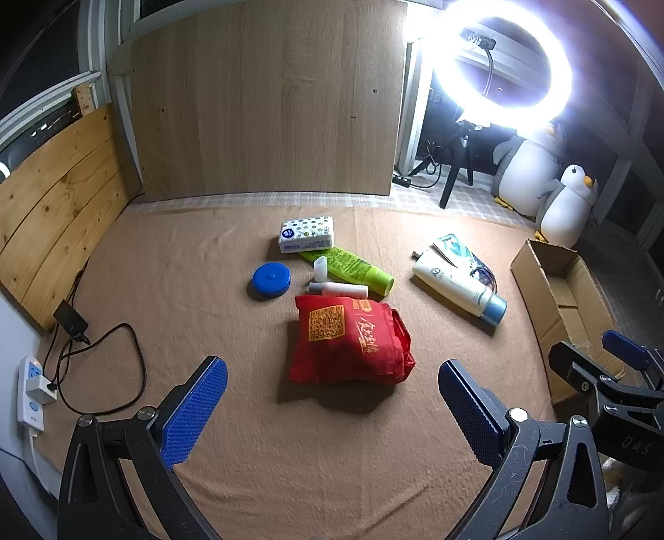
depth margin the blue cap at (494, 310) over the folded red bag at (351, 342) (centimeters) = 5.5
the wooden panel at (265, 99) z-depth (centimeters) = 36.1
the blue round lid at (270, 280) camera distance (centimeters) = 32.2
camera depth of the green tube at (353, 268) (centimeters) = 34.0
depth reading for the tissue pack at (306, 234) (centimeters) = 34.7
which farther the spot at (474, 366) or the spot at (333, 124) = spot at (333, 124)
